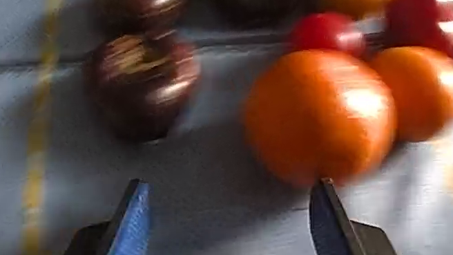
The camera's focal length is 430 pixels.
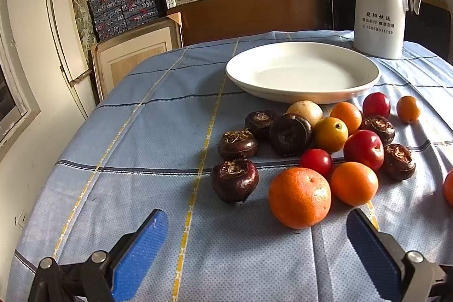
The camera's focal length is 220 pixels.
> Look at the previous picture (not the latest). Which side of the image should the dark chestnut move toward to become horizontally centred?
right
